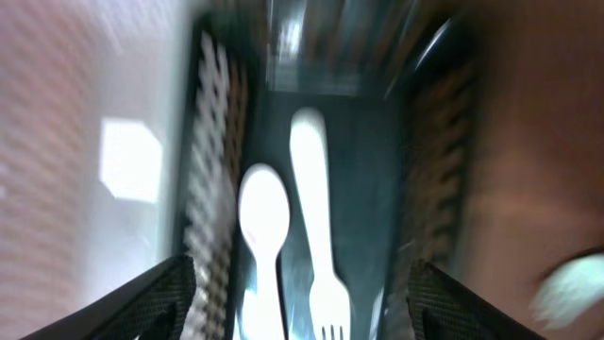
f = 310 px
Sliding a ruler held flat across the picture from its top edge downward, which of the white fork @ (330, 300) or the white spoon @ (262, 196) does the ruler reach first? The white spoon.
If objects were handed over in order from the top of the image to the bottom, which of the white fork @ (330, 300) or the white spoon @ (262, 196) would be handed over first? The white spoon.
